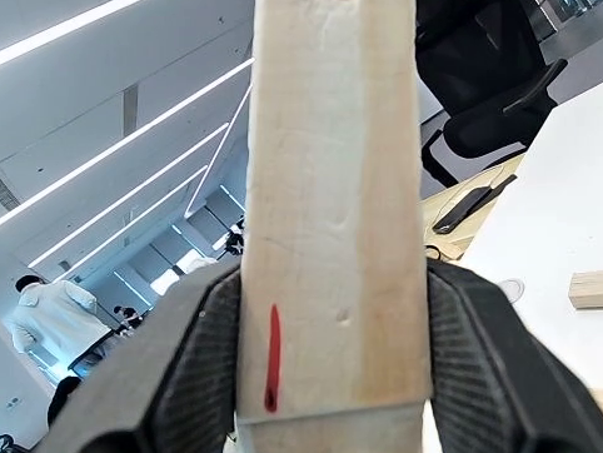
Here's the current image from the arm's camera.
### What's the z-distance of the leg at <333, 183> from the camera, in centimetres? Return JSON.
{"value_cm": 8}

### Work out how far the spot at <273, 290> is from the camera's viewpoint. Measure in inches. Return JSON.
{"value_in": 3}

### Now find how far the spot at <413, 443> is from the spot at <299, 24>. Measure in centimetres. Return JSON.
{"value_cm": 10}

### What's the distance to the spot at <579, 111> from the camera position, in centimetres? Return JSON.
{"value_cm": 81}

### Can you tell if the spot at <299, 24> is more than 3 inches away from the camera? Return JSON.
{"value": true}

